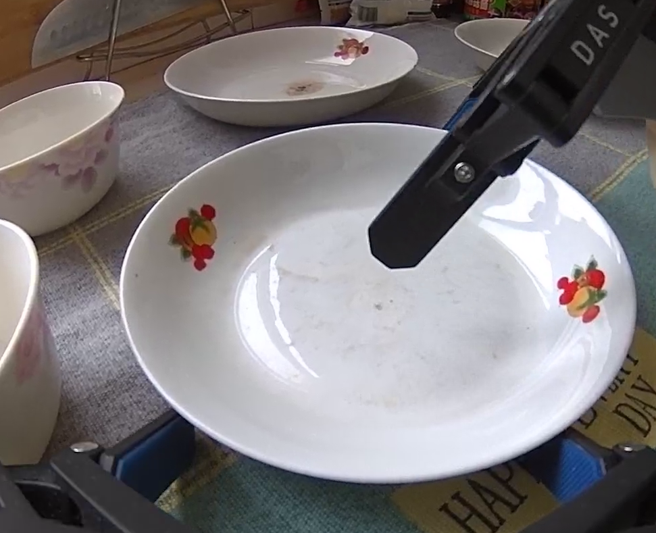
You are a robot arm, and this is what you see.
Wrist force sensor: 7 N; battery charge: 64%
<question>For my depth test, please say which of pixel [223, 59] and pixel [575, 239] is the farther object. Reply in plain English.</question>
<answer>Pixel [223, 59], by depth.</answer>
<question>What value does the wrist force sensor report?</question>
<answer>The wrist force sensor reports 7 N.</answer>
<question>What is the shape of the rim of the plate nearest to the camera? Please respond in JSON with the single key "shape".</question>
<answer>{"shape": "round"}</answer>
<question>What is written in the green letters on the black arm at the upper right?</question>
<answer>The letters are white, reading "DAS".</answer>
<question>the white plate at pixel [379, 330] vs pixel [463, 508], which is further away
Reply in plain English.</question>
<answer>The white plate at pixel [379, 330] sits farther back.</answer>
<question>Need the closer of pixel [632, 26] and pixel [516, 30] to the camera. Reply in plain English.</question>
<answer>Pixel [632, 26] is nearer.</answer>
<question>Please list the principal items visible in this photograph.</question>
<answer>Plates, bowls, patterned cloth, black gripper parts</answer>
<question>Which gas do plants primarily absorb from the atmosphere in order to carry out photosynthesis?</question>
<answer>Plants primarily absorb carbon dioxide in order to carry out photosynthesis.</answer>
